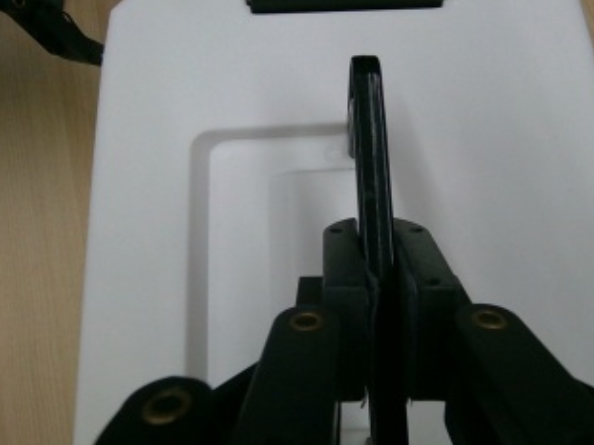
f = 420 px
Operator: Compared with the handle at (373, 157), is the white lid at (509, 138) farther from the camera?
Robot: Yep.
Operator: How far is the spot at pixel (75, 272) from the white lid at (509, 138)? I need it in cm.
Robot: 27.2 cm.
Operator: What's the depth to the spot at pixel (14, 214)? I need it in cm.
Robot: 30.1 cm.
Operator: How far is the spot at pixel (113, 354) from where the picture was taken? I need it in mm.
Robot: 148 mm.
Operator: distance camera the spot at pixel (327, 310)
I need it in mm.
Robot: 72 mm.
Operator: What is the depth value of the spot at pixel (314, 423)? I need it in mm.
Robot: 49 mm.
